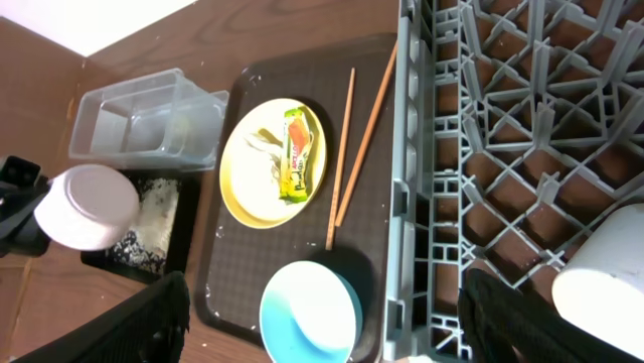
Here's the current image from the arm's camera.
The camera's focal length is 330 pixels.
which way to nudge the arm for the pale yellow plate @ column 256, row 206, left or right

Left, I think.

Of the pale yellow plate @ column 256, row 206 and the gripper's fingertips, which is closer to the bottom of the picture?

The gripper's fingertips are nearer the bottom of the picture than the pale yellow plate @ column 256, row 206.

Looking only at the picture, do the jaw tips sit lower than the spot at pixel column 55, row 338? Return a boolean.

False.

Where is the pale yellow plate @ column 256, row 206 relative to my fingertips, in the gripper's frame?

It's 9.2 centimeters to the left, 15.7 centimeters down and 33.7 centimeters forward.

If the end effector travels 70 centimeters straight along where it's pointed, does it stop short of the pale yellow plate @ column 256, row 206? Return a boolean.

false

